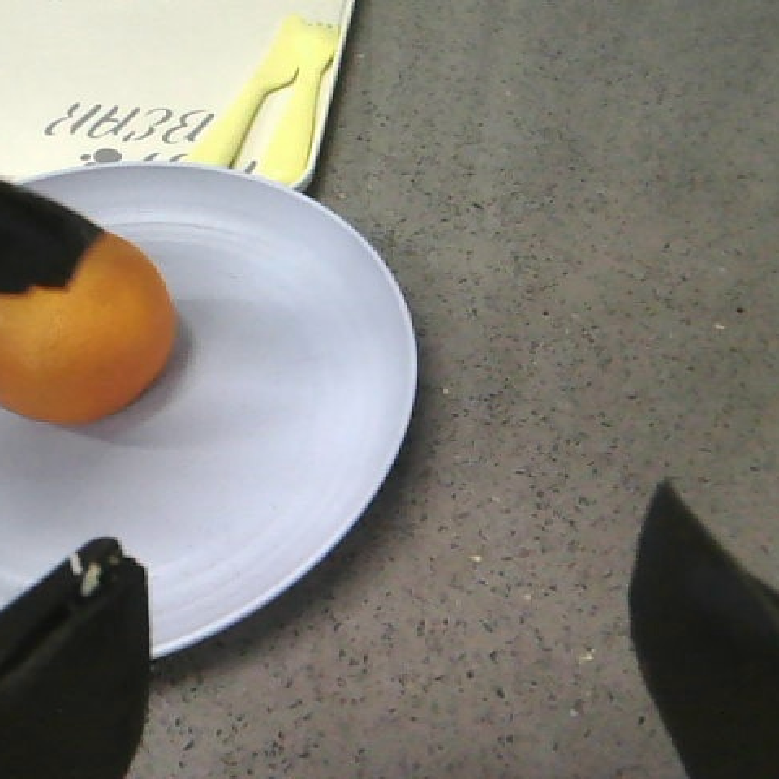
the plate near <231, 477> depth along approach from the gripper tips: 15.8 cm.
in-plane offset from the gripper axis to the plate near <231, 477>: Left: 5.4 cm, down: 6.7 cm.
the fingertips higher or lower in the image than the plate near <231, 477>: Lower.
